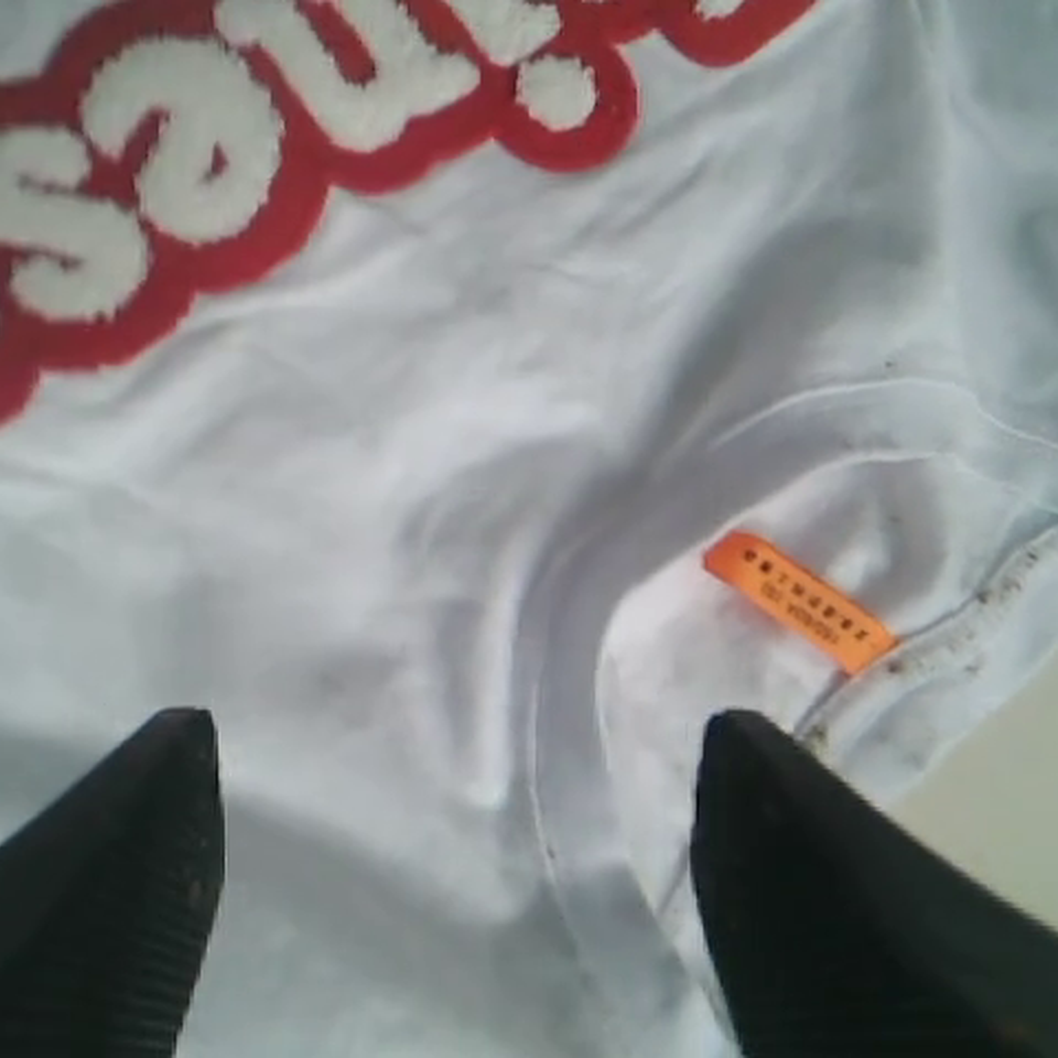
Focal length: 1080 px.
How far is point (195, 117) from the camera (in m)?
0.237
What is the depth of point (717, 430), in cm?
24.9
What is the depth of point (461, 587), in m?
0.237
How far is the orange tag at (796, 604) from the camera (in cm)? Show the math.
Actual span ≈ 1.4 cm
Edge pixels: (782, 625), (816, 579)
Span in pixels = √((816 - 782)² + (625 - 579)²) = 57 px
Distance from the camera = focal length × actual span / span in pixels = 1080 × 1.4 / 57 = 26.5 cm
